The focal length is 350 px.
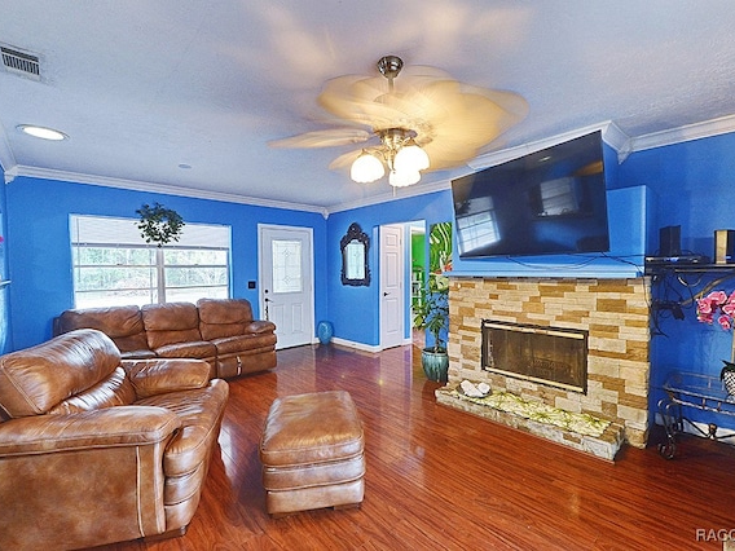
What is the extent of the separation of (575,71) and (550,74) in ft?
0.41

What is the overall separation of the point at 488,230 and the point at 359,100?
1.58 m

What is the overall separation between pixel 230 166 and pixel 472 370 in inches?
127

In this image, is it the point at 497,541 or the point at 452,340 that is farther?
the point at 452,340

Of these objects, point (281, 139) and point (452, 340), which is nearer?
point (281, 139)

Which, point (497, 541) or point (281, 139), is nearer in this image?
point (497, 541)

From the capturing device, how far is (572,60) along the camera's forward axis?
1.77 m

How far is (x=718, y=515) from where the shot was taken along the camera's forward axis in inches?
71.0

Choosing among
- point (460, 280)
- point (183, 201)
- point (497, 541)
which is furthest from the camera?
point (183, 201)

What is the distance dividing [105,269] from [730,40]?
5670 mm

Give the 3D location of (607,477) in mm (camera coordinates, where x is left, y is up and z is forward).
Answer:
(-1493, -1256, 2153)

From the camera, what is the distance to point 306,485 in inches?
73.1

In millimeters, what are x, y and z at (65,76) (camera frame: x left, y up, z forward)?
(1635, 1078, 1963)

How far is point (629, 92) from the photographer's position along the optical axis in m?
2.10

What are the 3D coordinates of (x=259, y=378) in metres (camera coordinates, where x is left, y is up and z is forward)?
(1.30, -1.25, 4.33)

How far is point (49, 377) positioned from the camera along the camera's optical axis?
1.83 metres

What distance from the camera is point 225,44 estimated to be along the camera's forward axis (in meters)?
1.66

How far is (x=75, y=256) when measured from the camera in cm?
416

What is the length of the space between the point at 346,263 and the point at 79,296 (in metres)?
3.46

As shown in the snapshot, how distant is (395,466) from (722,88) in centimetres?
306

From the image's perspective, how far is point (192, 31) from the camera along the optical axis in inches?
62.2

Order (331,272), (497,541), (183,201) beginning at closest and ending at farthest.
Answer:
(497,541) → (183,201) → (331,272)

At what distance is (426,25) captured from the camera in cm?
150
